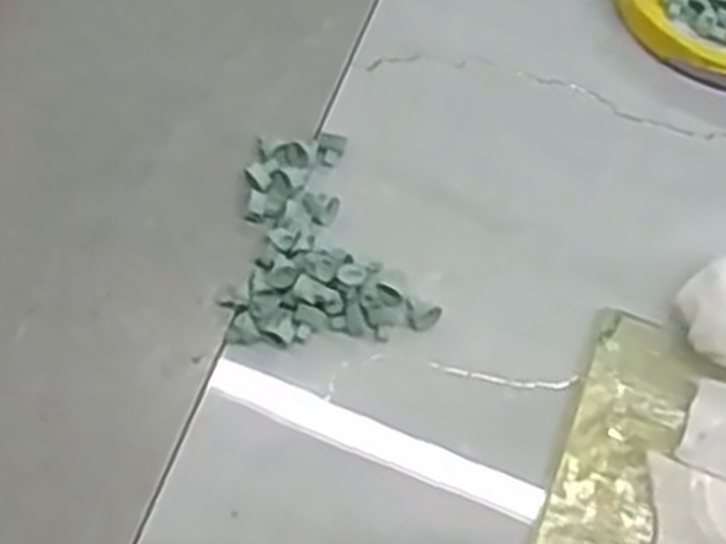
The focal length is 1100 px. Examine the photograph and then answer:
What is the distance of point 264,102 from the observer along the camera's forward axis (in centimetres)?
31.8

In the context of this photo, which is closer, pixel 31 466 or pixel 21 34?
pixel 31 466

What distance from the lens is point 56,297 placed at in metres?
0.30

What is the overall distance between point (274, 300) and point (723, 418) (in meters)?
0.12

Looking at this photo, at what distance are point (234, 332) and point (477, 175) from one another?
3.27 inches

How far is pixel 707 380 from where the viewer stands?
0.29 meters

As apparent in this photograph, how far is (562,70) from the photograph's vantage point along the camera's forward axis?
325 mm

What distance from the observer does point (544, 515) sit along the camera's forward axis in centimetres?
28.7

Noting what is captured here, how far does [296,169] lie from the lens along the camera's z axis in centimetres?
30.8

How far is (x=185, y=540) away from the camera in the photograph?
0.936 ft

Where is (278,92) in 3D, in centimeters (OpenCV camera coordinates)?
(-2.5, -5.3, 31.9)

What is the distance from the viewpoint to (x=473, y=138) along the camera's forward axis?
32.0cm

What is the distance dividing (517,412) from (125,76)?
147 millimetres

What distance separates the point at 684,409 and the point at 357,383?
3.36 inches

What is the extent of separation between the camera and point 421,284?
30.4cm

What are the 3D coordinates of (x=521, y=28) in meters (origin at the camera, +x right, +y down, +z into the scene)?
(0.048, -0.074, 0.329)

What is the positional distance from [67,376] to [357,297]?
0.08m

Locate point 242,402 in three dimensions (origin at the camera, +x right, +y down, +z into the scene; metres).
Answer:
(-0.031, 0.033, 0.292)

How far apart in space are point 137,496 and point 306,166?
0.10 meters
